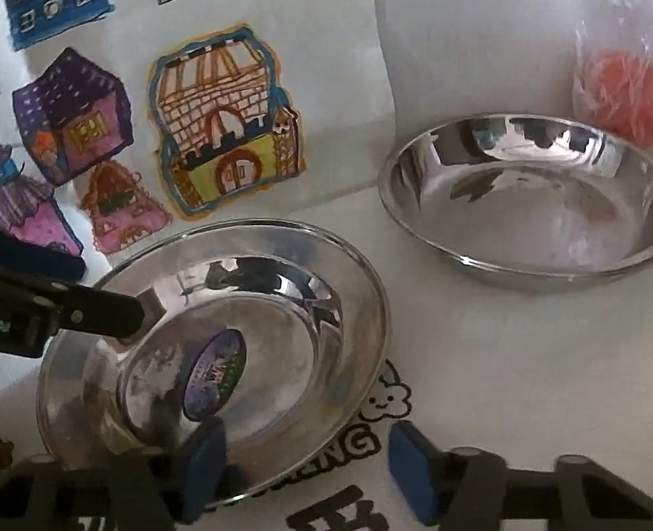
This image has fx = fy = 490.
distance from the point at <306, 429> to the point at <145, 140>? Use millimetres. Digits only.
180

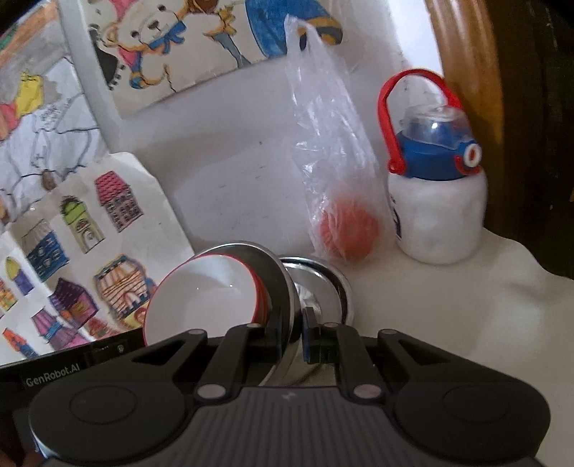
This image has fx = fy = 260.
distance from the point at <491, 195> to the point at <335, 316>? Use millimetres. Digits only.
255

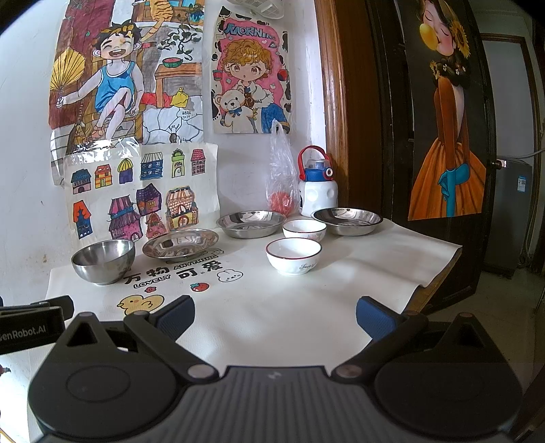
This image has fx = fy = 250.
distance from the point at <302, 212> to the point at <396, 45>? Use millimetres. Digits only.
766

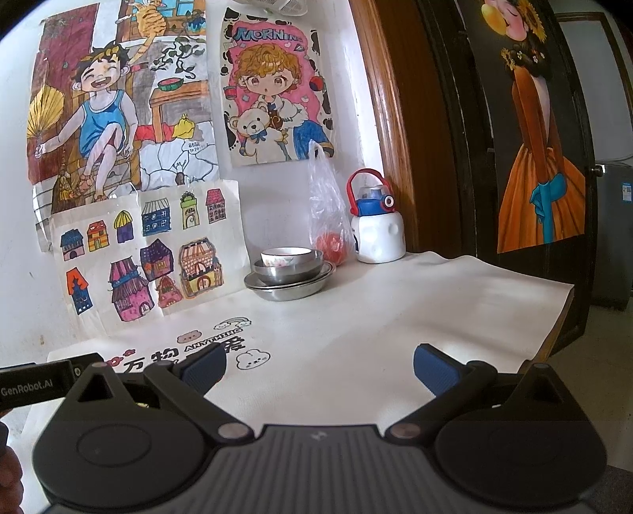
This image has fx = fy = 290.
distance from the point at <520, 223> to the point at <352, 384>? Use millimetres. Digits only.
860

